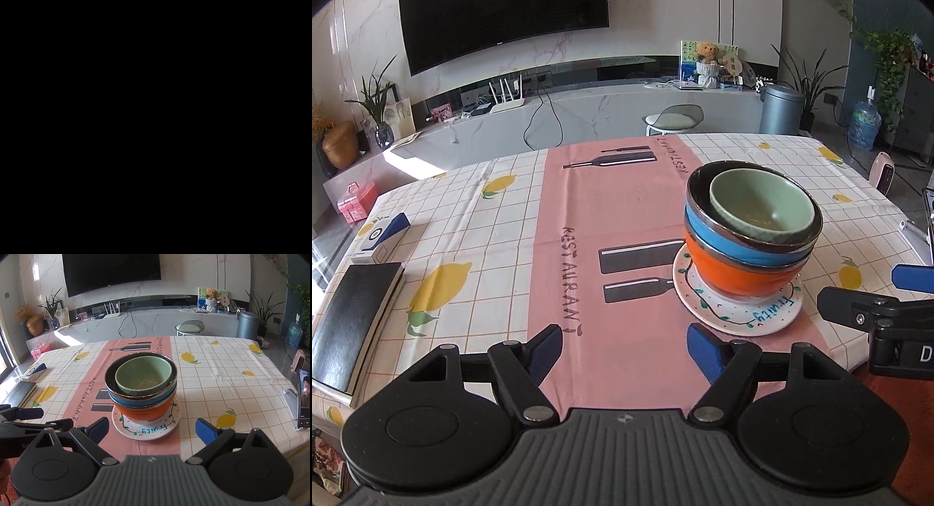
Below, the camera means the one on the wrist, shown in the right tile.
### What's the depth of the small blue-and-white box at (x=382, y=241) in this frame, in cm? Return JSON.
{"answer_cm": 35.3}

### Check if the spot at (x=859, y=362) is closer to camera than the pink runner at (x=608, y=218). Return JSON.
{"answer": true}

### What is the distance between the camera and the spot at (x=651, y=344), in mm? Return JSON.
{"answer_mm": 258}

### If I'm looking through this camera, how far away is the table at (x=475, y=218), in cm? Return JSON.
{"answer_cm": 41.9}

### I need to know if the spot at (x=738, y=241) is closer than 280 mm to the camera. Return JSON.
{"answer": true}

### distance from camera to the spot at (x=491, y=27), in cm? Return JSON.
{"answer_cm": 105.3}

